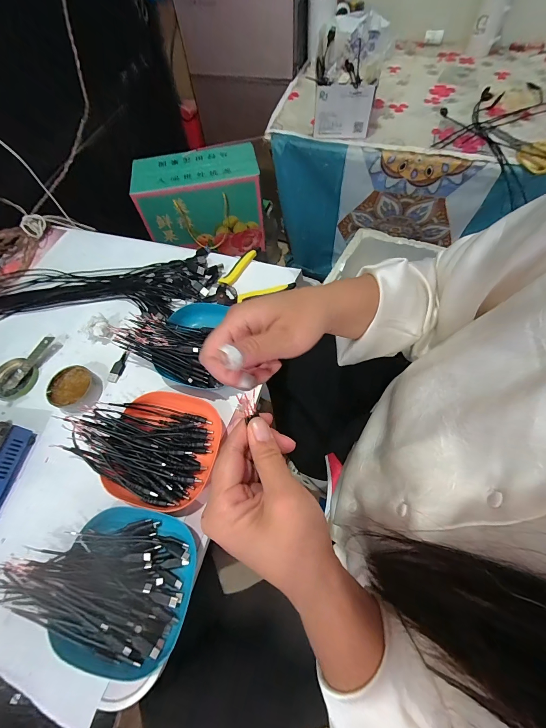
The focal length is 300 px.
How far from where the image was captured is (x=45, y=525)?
0.36m

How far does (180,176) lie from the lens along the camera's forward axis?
0.75 meters

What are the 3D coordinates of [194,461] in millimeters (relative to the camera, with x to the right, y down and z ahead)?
(-100, 124, 378)

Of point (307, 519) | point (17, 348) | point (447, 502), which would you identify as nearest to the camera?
point (307, 519)

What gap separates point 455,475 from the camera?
220 mm

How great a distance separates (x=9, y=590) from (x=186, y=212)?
2.605ft

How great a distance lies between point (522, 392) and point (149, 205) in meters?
0.84

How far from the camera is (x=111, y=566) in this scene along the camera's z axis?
0.32 m

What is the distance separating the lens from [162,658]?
28.8cm

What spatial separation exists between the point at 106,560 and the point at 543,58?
4.865 ft

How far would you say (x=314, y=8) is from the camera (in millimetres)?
759

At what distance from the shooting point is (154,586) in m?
0.32

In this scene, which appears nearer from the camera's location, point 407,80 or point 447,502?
point 447,502

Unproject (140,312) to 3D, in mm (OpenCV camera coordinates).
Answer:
(-222, -85, 496)

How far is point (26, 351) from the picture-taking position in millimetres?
486

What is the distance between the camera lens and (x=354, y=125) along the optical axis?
0.66 metres

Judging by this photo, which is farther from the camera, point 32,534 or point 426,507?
point 32,534

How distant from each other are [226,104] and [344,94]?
1.686 ft

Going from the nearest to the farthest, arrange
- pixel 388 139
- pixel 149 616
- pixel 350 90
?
pixel 149 616, pixel 350 90, pixel 388 139

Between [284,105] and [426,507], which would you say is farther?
[284,105]

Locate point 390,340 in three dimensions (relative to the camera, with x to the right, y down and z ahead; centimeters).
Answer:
(13.2, -2.7, 33.3)

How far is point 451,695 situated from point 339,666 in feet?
0.21

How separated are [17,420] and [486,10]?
4.492ft
